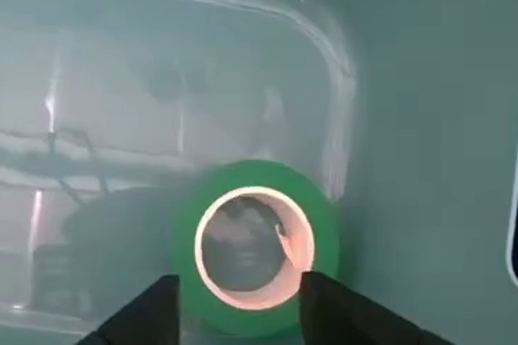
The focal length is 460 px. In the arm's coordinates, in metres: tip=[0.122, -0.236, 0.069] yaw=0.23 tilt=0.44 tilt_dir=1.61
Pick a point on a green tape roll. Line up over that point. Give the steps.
Green tape roll: at (257, 244)
Going straight down, the gripper lands at: (213, 276)
Error right in the image ≈ 0.020 m
Error up in the image ≈ 0.011 m
Image right, in the arm's axes = (cos(yaw), sin(yaw)) = (cos(0.23), sin(0.23)) = (0.974, 0.228)
Image up, in the arm's axes = (-sin(yaw), cos(yaw)) = (-0.228, 0.974)
Move = error right × image right + error up × image up = 0.020 × (0.974, 0.228) + 0.011 × (-0.228, 0.974) = (0.017, 0.015) m
New position = tip + move = (0.122, -0.236) + (0.017, 0.015) = (0.139, -0.221) m
Length of the move = √(0.017² + 0.015²) = 0.023 m
Already lined up (within 0.02 m)? 0.023 ≥ 0.02, so no
